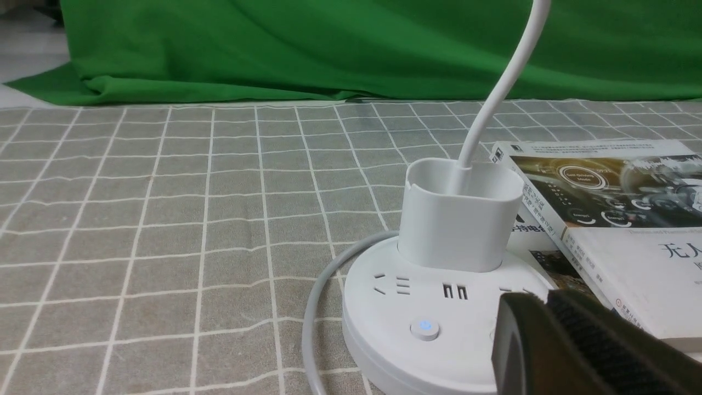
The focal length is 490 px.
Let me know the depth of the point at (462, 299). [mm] about 298 mm
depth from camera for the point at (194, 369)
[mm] about 281 mm
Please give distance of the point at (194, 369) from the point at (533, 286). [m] about 0.210 m
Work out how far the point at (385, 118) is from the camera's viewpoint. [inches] about 22.9 in
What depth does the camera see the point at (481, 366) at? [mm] about 262 mm
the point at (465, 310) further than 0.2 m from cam yes
